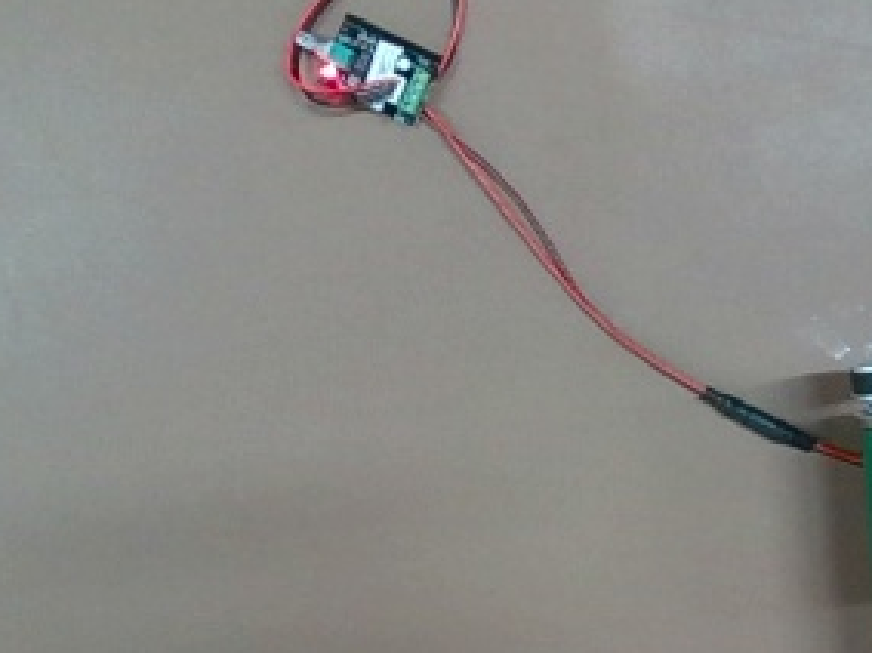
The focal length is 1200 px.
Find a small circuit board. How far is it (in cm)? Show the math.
Pixel: (374, 60)
Endpoints: (327, 44), (426, 93)
Apparent size = √((426 − 327)² + (93 − 44)²) = 110 px
Physical size ≈ 5.1 cm
Depth = focal length × physical size ÷ apparent size = 1200 × 5.1 ÷ 110 = 55.6 cm
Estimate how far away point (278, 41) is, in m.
0.562
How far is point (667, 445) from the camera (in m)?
0.591
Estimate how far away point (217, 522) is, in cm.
60.1
